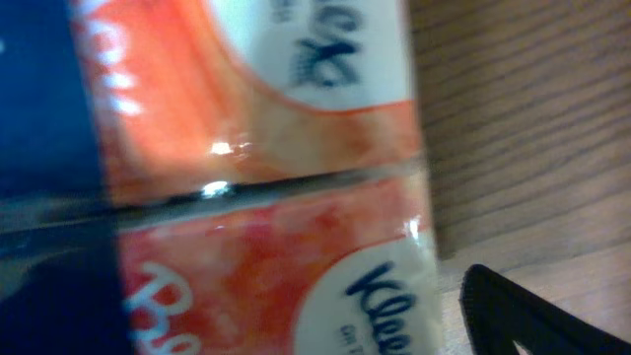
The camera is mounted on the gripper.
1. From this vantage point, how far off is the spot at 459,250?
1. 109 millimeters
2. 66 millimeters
1
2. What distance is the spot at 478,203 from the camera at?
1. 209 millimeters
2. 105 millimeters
2
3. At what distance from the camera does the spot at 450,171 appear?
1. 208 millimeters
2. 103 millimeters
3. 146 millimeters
2
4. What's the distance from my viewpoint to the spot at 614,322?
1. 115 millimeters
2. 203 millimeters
1
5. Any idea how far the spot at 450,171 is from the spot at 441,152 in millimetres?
7 millimeters
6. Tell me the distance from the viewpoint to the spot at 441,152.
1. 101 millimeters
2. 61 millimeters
1
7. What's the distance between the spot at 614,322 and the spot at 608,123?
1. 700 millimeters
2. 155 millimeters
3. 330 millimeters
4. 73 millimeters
4
